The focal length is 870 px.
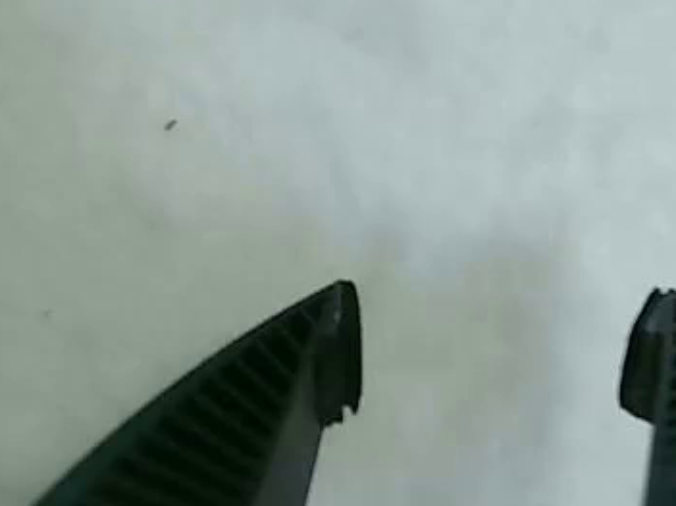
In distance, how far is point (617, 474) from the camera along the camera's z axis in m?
0.142

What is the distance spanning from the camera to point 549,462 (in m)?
0.142

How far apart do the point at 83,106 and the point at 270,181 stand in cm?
3.3

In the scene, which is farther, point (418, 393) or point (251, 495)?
point (418, 393)

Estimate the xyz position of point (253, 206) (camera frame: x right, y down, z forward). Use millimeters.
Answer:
(-14, -8, 145)

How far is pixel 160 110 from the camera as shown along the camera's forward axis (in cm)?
14.6

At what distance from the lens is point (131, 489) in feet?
0.297

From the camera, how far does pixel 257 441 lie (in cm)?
9.9

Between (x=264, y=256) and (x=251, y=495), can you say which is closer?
(x=251, y=495)

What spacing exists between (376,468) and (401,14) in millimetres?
75

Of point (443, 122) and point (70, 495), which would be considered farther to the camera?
point (443, 122)

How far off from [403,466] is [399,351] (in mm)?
18

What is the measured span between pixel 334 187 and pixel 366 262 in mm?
14

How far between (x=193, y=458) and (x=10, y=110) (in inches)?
3.09

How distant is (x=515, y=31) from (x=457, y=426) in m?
0.067

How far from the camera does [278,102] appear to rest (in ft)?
0.476

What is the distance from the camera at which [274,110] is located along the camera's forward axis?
0.145 meters

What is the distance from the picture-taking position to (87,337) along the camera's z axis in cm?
14.5

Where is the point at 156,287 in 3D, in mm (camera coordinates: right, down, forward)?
(-29, 5, 145)

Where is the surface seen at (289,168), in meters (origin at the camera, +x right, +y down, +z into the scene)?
(-0.008, -0.014, 0.144)

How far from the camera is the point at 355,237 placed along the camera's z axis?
14.4 cm
